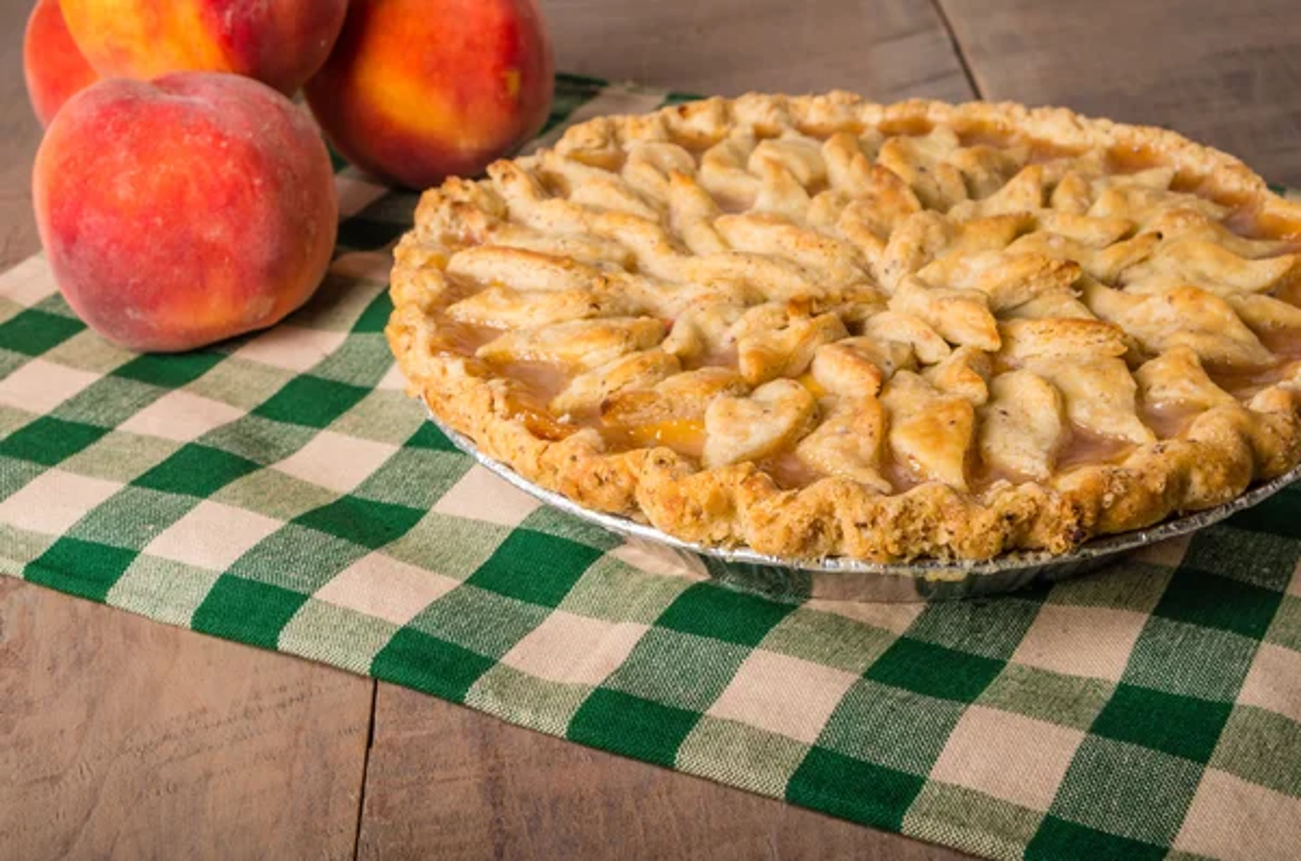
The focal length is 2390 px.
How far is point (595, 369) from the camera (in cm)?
53.3
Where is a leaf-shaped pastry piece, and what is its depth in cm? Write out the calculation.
Location: (538, 306)
Edges: (447, 311), (640, 306)
Size in the image = sqrt((640 - 447)^2 + (311 - 306)^2) = 193 px
Physical size: about 4.5 cm
Distance = focal length * physical size / size in the image = 2390 * 4.5 / 193 = 55.7 cm
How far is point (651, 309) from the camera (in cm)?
55.9
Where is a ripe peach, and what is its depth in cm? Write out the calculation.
Location: (185, 209)
Edges: (35, 200), (337, 215)
Size in the image = sqrt((337 - 35)^2 + (215 - 200)^2) = 302 px
Physical size: about 7.8 cm
Distance = focal length * physical size / size in the image = 2390 * 7.8 / 302 = 61.7 cm
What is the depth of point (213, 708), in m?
0.51
